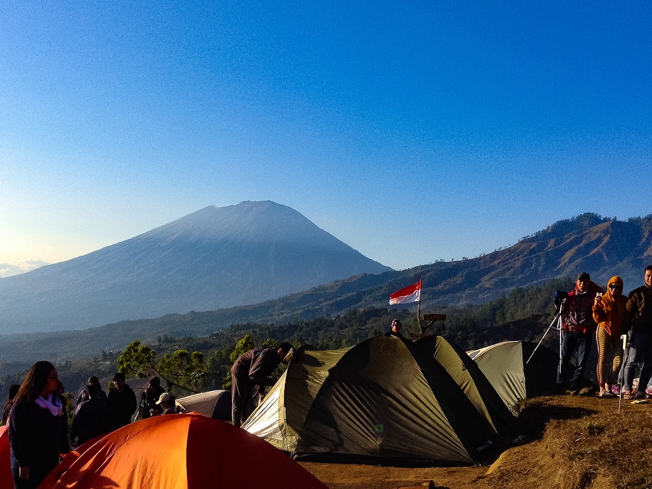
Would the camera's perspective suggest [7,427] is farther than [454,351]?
No

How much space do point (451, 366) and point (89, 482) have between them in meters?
5.74

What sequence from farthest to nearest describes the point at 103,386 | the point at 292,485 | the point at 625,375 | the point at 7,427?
the point at 103,386
the point at 625,375
the point at 7,427
the point at 292,485

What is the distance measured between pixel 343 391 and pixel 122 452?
3.90 meters

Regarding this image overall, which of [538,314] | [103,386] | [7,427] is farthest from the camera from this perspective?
[103,386]

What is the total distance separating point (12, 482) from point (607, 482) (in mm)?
6067

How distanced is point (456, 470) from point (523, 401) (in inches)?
97.5

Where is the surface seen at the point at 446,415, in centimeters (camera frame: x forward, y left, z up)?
(755, -169, -240)

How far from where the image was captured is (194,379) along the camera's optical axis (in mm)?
31583

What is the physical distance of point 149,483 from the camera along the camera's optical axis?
179 inches

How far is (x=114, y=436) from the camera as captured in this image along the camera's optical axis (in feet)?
16.2

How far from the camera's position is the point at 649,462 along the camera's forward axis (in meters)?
4.70

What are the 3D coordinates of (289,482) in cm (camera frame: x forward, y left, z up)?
(478, 32, -209)

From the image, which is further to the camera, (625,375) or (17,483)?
(625,375)

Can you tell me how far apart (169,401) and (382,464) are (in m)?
3.14

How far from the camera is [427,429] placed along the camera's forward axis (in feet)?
24.9

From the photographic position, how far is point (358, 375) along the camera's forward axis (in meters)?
8.18

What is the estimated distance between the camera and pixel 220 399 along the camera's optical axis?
1181cm

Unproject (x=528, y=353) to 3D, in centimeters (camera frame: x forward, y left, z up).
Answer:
(1019, -384, -207)

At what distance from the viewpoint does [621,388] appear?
6.33 meters

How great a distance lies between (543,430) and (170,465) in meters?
5.03

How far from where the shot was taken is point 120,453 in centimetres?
478
